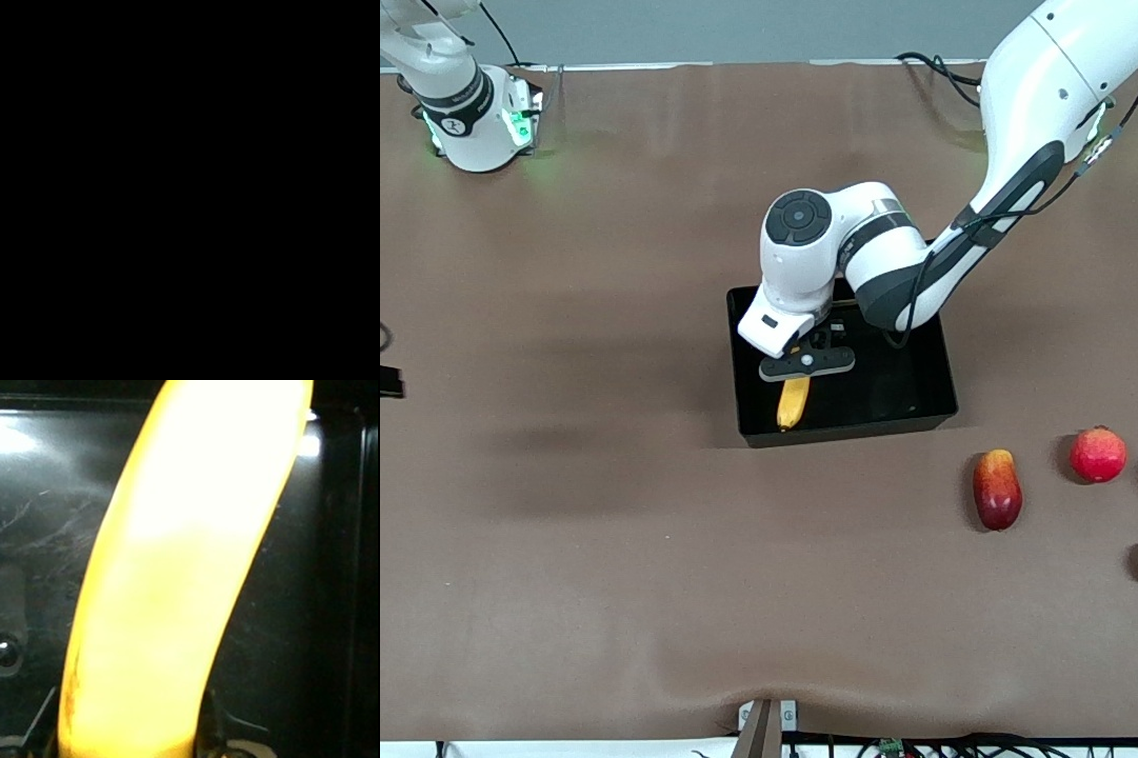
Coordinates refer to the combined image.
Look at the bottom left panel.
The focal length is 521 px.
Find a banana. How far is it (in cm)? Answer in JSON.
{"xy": [175, 577], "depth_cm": 11.2}
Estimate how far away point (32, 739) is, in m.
0.13
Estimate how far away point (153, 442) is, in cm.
11.1
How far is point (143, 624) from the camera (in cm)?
11.4
